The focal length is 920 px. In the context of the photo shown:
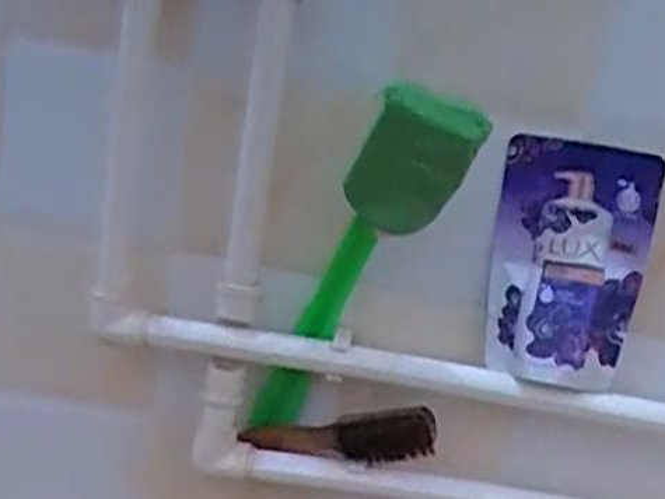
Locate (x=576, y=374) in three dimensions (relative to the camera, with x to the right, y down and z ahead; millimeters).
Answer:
(179, 92, 671)

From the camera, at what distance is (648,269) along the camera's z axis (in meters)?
0.676

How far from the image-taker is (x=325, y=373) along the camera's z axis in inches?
27.09

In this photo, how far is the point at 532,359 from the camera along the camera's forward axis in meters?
0.674

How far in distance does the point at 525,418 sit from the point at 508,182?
179mm

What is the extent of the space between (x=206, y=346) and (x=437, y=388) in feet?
0.566

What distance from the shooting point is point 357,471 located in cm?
71.3

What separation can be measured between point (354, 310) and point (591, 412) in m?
0.194

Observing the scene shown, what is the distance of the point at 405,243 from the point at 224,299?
13.9cm

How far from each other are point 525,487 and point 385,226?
0.244 metres

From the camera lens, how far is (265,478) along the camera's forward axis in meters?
0.718

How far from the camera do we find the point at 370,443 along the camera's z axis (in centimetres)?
70.5

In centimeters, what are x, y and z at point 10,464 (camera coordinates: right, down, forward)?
(-25.2, 16.9, 73.0)

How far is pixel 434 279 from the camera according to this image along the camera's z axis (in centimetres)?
69.7

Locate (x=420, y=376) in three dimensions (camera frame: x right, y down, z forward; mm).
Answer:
(65, 93, 674)

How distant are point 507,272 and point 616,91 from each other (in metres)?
0.156

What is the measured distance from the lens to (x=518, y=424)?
0.692 metres

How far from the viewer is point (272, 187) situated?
0.690 m
